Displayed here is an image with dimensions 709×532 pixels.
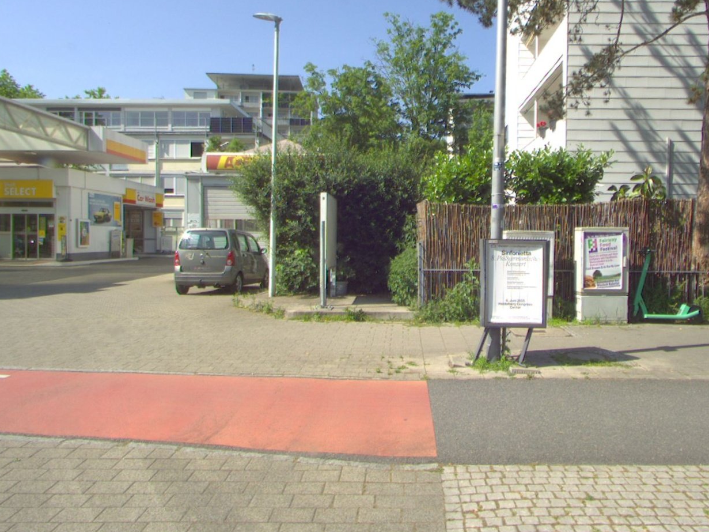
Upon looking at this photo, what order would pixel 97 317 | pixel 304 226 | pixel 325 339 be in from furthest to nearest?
pixel 304 226, pixel 97 317, pixel 325 339

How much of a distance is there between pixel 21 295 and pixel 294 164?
6865mm

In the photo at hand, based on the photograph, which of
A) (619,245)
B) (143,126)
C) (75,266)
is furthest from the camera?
(143,126)

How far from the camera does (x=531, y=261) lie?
6014 millimetres

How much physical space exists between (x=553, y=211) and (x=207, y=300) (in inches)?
303

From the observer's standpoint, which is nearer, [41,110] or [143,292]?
[143,292]

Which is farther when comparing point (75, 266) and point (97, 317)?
point (75, 266)

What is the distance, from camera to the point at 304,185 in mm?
11315

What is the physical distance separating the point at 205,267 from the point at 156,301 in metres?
1.98

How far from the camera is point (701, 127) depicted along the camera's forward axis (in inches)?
549

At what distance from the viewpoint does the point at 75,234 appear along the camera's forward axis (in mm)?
28374

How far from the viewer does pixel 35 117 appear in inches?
904

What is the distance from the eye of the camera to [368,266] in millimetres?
11666

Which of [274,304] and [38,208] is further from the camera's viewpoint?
[38,208]

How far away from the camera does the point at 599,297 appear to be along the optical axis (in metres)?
8.46

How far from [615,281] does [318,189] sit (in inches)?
222

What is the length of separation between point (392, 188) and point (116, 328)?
5709mm

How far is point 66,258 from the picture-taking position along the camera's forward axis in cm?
2706

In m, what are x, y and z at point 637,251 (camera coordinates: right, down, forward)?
(4.59, -0.22, 8.85)

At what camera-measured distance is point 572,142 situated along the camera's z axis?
14.3 m

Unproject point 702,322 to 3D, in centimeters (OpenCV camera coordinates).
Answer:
(540, 85, 841)

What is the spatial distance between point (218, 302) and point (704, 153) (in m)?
10.9

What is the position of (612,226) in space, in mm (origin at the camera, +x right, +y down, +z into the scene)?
(4172, -615, 8835)
